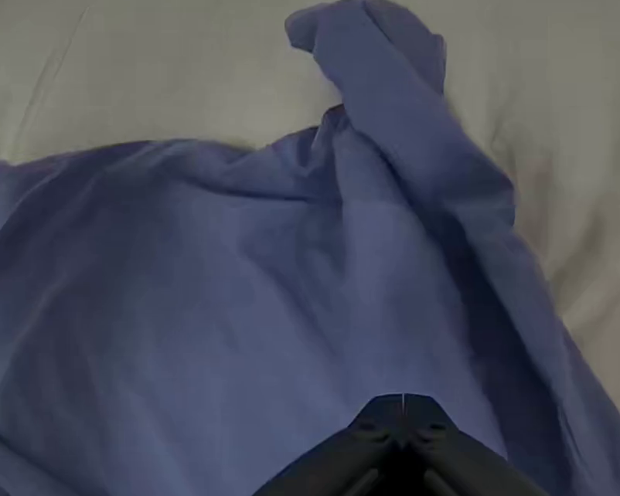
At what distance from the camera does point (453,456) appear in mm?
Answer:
76 millimetres.
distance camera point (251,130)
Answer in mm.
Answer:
279 millimetres.
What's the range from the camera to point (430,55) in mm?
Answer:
237 millimetres.
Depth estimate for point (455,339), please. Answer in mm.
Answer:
170 millimetres.
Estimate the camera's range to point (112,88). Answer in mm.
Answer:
358 millimetres.
